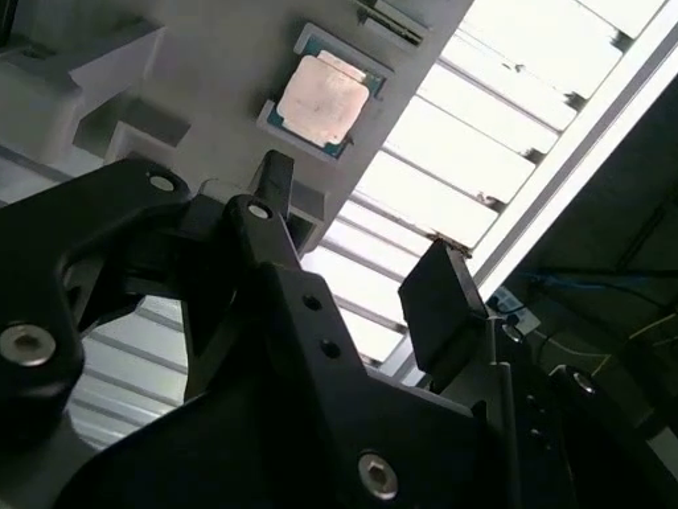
Operator: I need the actual distance from the tray @ (167, 23) to the cpu @ (323, 98), not the on-screen one.
Robot: 3.7 inches
Operator: depth of the tray @ (167, 23)
Robot: 11.1 inches
Operator: What's the camera's distance to the cpu @ (323, 98)?
Robot: 11.5 inches
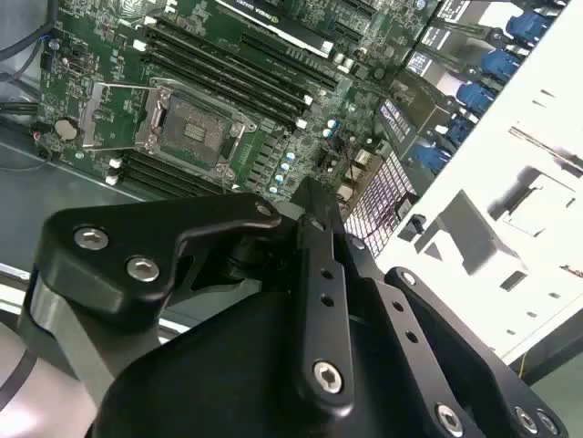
Operator: I need the actual distance from the surface at (58, 257) to the socket @ (192, 128), not the on-screen one.
Robot: 11.6 inches
Operator: depth of the socket @ (192, 128)
Robot: 13.4 inches
Operator: What's the camera's distance to the surface at (492, 116)?
Robot: 7.0 inches
